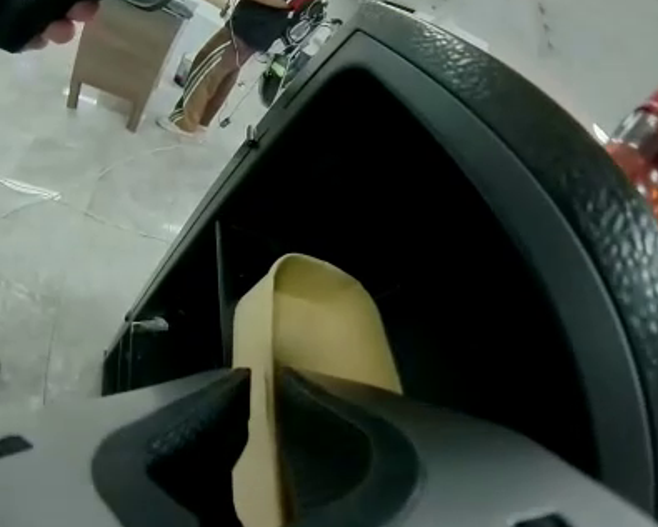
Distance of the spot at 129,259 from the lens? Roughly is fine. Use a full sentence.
Along the camera's viewing axis, the spot at 129,259 is 85 cm out.
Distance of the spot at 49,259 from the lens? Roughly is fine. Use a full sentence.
Along the camera's viewing axis, the spot at 49,259 is 58 cm out.
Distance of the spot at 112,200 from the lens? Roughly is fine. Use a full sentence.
Along the camera's viewing axis, the spot at 112,200 is 87 cm out.
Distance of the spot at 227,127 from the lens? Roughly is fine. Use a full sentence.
Along the camera's viewing axis, the spot at 227,127 is 184 cm out.
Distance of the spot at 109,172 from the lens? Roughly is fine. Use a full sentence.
Along the camera's viewing axis, the spot at 109,172 is 89 cm out.
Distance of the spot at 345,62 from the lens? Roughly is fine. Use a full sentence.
Along the camera's viewing axis, the spot at 345,62 is 12 cm out.
